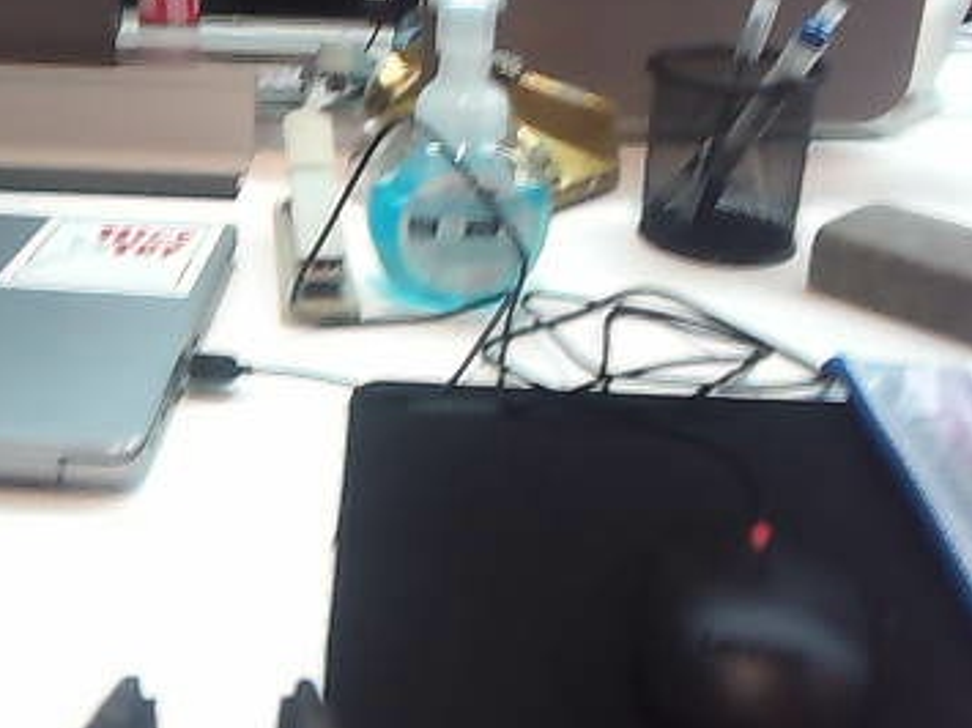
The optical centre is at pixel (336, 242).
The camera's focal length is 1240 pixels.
Question: Locate the black mouse in 3D relative to the camera. Output x, y, z in inches, where the axes are x right, y down, z forward.
Answer: (4.3, 4.2, 12.8)

